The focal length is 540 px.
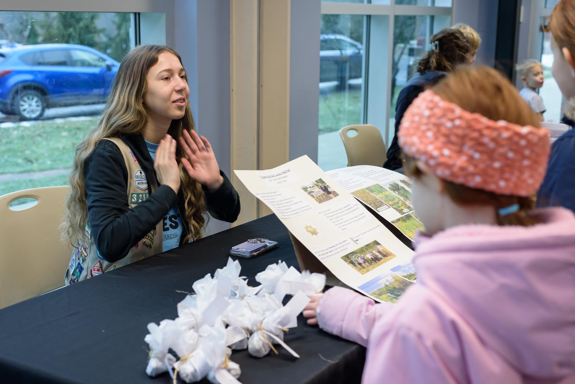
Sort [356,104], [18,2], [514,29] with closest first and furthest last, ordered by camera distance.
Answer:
1. [18,2]
2. [356,104]
3. [514,29]

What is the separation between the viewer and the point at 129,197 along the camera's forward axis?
1676mm

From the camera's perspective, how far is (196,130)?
9.54 feet

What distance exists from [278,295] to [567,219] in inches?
22.9

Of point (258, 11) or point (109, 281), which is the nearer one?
point (109, 281)

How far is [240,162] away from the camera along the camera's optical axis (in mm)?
3125

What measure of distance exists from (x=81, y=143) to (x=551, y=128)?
2.62 meters

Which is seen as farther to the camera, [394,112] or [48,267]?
[394,112]

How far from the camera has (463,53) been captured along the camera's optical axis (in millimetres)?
3391

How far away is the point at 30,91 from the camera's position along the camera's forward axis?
8.11 ft

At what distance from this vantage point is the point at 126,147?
1.69 meters

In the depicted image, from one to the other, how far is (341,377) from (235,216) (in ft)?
3.30

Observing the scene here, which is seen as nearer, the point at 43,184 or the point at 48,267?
the point at 48,267

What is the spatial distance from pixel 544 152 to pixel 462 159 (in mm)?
132

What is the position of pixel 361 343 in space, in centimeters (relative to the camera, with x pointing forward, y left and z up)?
(106, -14, -29)

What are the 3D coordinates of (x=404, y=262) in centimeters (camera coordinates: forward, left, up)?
(140, -30, -18)

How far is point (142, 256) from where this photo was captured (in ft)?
5.46

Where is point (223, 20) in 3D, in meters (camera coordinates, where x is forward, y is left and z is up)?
(2.97, 0.35, 0.94)

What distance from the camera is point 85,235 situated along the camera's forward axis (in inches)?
67.4

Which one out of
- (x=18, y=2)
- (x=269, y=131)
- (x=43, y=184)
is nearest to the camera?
(x=18, y=2)

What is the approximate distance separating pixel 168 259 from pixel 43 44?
1.51m

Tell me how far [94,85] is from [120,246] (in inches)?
59.9

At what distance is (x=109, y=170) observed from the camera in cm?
161
